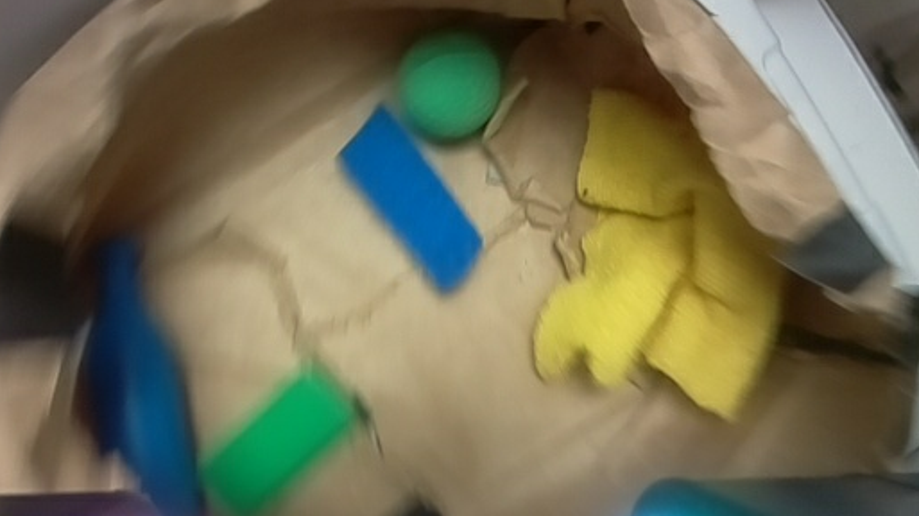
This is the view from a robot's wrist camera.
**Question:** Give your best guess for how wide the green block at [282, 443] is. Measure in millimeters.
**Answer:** ~29 mm

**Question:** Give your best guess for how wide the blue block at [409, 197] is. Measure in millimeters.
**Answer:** ~27 mm

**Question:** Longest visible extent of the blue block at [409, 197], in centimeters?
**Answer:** ~6.8 cm

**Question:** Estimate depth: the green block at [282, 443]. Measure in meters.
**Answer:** ~0.223 m

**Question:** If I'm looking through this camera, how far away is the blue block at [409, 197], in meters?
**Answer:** ~0.225 m

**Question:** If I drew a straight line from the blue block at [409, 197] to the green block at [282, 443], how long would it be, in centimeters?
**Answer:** ~10.5 cm

